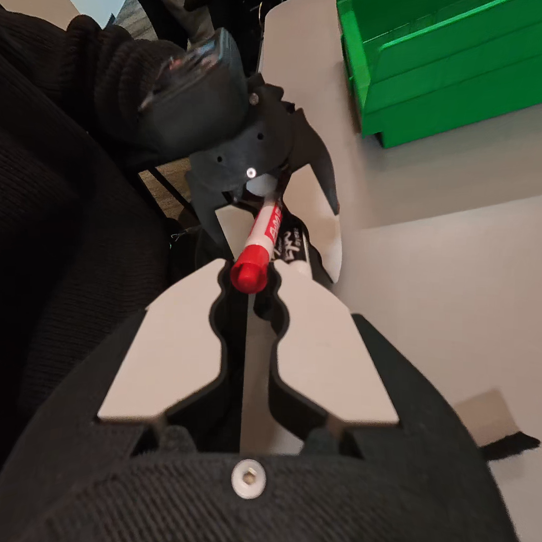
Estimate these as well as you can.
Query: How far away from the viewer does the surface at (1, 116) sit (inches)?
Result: 9.1
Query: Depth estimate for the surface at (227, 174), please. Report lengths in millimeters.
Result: 197
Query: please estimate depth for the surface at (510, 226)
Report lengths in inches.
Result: 9.0
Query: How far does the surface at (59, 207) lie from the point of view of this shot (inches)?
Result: 10.4
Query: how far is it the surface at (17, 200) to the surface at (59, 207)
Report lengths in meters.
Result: 0.038
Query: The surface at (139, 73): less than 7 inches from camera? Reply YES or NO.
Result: NO
